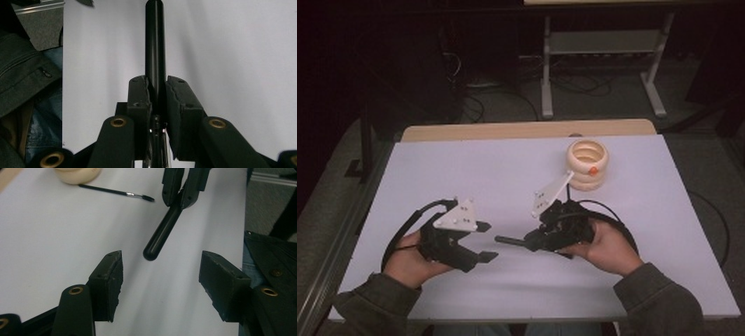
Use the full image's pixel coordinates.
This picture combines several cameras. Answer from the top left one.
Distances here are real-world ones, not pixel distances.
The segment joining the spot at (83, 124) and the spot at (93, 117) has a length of 1.4 centimeters.
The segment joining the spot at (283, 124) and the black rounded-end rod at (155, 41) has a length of 18.0 centimeters.
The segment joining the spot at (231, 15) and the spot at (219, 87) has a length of 10.4 centimeters.
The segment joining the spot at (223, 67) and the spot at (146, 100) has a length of 17.8 centimeters.
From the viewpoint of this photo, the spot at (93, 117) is 21.3 centimeters away.
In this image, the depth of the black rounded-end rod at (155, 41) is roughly 9.4 centimeters.
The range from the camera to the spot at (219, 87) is 21.9 centimeters.
